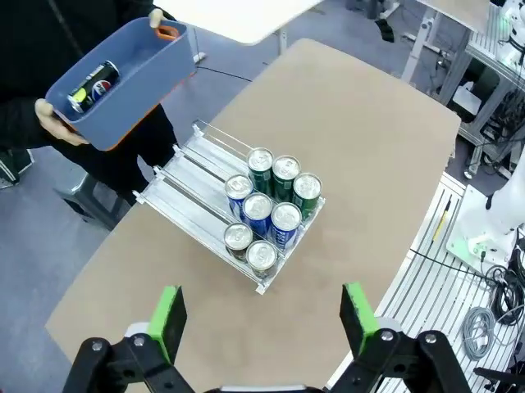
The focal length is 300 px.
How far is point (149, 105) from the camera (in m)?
0.50
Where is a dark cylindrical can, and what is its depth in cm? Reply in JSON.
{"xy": [307, 183], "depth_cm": 52.6}
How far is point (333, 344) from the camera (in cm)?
54.0
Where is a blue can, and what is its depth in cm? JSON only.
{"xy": [257, 205], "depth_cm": 51.5}
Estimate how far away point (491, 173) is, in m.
1.62
